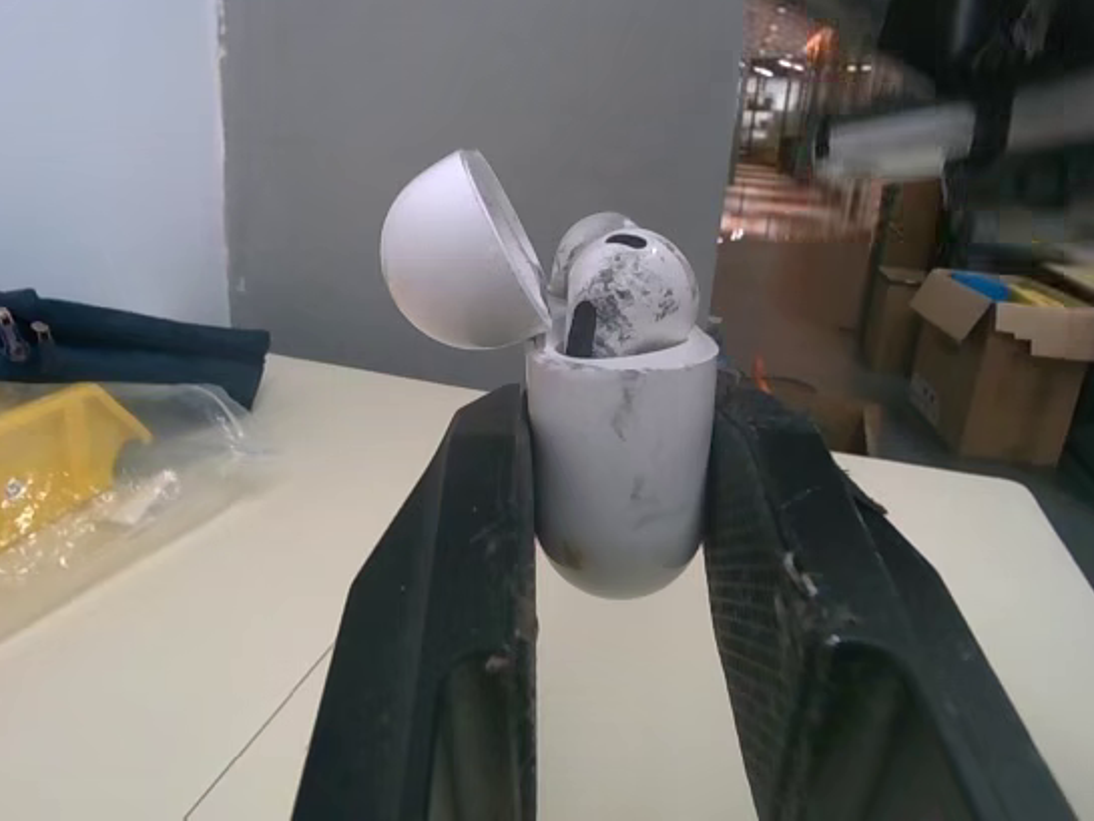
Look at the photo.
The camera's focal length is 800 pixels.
the dark blue pouch at pixel column 13, row 338 z distance from camera: 48 cm
distance from camera to the earbud at pixel column 633, row 280: 8 cm
distance between the dark blue pouch at pixel column 13, row 338 and the earbud at pixel column 633, row 280: 53 cm
